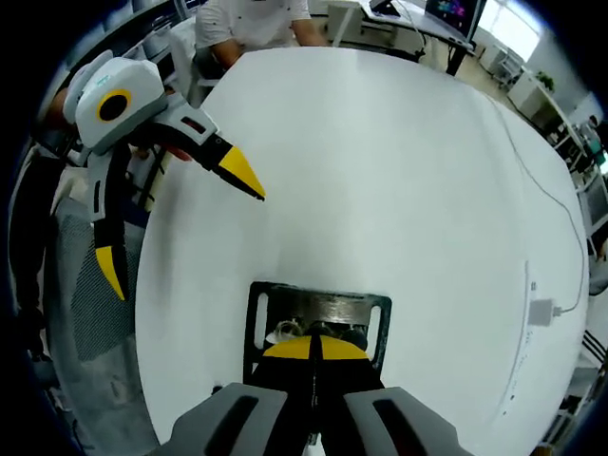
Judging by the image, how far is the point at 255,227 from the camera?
20.3 centimetres

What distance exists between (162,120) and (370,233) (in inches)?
8.65

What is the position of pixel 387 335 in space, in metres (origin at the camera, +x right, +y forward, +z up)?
(0.070, 0.169, -0.090)

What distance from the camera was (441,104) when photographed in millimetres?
247

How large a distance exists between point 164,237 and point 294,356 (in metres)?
0.23

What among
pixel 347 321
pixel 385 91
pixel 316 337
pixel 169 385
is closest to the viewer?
pixel 316 337

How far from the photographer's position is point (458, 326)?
171 millimetres

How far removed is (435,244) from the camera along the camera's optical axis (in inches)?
7.58

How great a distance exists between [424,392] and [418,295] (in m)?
0.12

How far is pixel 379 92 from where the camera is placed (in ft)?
0.82

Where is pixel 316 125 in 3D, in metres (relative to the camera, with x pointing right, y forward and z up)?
(0.003, 0.231, 0.151)

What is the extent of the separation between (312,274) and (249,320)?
77 millimetres

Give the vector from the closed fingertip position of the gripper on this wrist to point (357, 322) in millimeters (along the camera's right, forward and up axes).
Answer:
(28, 11, 3)

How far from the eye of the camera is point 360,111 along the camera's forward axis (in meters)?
0.24

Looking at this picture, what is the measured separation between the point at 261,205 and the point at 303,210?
46 mm

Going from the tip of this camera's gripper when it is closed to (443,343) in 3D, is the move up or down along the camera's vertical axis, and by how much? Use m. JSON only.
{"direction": "down", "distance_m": 0.050}

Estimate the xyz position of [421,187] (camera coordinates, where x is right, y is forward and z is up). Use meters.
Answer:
(0.126, 0.208, 0.064)

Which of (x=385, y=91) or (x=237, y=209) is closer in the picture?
(x=237, y=209)

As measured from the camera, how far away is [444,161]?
0.22 m

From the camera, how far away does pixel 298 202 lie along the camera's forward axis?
20.7 cm

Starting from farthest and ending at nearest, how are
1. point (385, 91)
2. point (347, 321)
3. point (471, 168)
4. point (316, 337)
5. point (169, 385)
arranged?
point (385, 91) → point (471, 168) → point (169, 385) → point (347, 321) → point (316, 337)

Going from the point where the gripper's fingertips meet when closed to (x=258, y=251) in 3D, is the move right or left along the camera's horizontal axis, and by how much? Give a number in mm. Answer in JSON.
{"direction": "left", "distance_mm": 60}

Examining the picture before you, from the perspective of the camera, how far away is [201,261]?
19.6 centimetres

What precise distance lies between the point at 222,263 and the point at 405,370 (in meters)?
0.22

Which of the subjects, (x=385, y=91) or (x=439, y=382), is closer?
(x=439, y=382)

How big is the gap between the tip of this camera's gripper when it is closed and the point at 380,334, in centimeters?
7.9
